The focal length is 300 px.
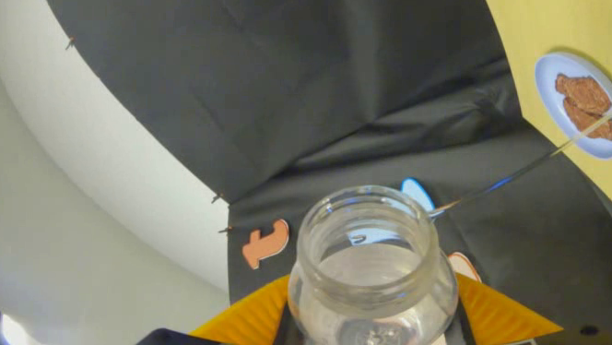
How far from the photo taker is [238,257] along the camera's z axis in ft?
4.550

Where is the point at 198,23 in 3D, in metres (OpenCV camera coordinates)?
(-0.303, -0.420, 0.656)

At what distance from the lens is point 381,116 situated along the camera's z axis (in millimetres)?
1099

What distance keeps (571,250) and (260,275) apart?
109.6 cm

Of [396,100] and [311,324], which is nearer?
[311,324]

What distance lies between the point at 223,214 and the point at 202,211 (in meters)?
0.145

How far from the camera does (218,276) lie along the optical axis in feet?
8.371

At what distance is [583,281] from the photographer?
1.239 ft

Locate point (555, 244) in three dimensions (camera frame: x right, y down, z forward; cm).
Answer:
(52.1, 19.5, 47.0)

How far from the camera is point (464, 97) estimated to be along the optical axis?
2.904ft

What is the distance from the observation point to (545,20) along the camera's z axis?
279 mm

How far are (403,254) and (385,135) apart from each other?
104.4 centimetres

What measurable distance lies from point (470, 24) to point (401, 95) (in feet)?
1.236

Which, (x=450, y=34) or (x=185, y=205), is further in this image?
(x=185, y=205)

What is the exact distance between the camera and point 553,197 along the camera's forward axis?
0.523m

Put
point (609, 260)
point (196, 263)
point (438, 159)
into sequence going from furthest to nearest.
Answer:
point (196, 263) > point (438, 159) > point (609, 260)

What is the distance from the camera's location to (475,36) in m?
0.749

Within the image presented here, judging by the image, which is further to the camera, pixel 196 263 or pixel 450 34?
pixel 196 263

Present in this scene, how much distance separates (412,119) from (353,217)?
1013mm

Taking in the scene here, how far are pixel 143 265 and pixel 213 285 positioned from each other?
741 mm

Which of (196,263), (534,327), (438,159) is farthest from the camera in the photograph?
(196,263)

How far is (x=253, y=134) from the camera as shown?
3.656 feet

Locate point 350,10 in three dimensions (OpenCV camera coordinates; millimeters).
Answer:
(91, -475, 668)
